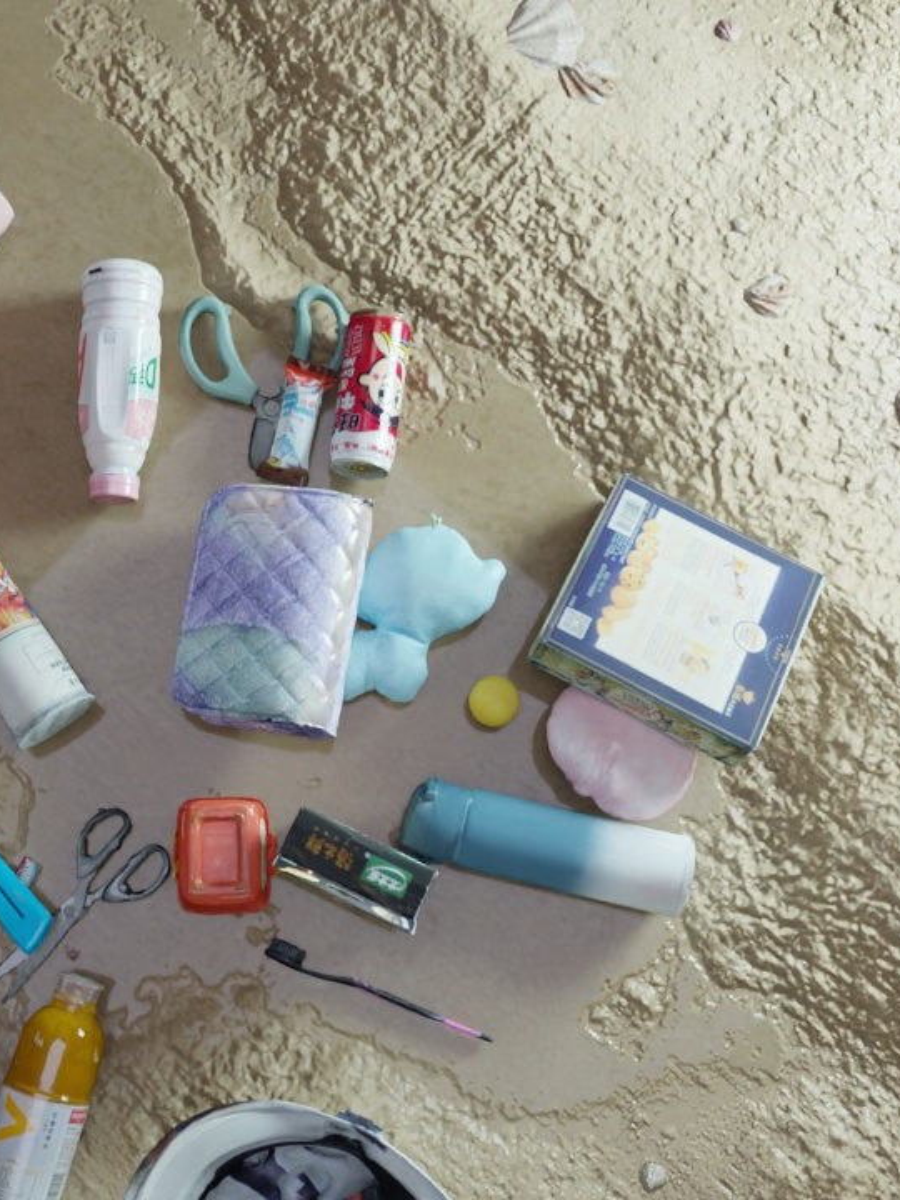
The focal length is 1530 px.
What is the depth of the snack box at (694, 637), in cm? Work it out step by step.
Edge pixels: (572, 566), (787, 676)
Real size across the line of sight ≈ 18.9 cm
Size in pixels = √((787 − 572)² + (676 − 566)²) = 242 px
Depth = focal length × real size / size in pixels = 1530 × 18.9 / 242 = 119.5 cm
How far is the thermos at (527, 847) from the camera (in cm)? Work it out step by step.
Edge pixels: (403, 814), (692, 880)
Real size across the line of sight ≈ 23.0 cm
Size in pixels = √((692 − 403)² + (880 − 814)²) = 296 px
Depth = focal length × real size / size in pixels = 1530 × 23.0 / 296 = 118.9 cm
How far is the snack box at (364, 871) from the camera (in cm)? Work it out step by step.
Edge pixels: (282, 836), (423, 902)
Real size across the line of sight ≈ 11.7 cm
Size in pixels = √((423 − 282)² + (902 − 836)²) = 156 px
Depth = focal length × real size / size in pixels = 1530 × 11.7 / 156 = 114.8 cm
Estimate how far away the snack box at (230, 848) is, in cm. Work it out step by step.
Edge pixels: (225, 796), (225, 915)
Real size across the line of sight ≈ 9.1 cm
Size in pixels = 915 − 796 = 119 px
Depth = focal length × real size / size in pixels = 1530 × 9.1 / 119 = 117.0 cm
